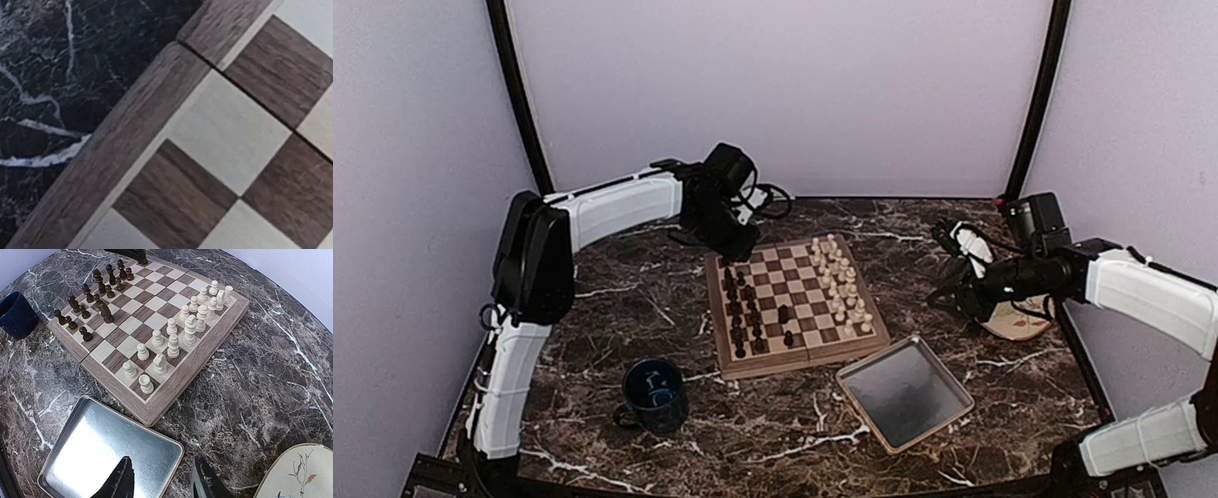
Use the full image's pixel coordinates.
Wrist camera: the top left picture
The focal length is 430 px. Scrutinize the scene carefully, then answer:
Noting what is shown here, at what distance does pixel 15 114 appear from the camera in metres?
0.177

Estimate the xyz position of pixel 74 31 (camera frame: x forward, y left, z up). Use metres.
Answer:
(0.179, 0.040, 0.040)

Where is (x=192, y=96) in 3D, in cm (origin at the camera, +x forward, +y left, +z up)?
(14.2, -0.9, 0.9)

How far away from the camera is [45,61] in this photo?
0.178 meters

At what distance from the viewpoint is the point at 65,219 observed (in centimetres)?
14.2

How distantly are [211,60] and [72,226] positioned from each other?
73mm

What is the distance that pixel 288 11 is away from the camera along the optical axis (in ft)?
0.465

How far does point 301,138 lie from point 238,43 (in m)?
0.038

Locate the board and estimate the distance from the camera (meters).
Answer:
(76, 211), 0.142 meters

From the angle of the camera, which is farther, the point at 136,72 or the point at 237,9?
the point at 136,72

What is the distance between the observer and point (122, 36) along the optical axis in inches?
6.90

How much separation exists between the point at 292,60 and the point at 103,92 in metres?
0.076

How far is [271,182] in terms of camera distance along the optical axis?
0.442 ft

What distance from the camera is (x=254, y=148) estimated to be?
0.137 metres

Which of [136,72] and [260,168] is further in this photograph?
[136,72]

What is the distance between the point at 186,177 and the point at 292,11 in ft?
0.223

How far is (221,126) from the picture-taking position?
0.139 meters
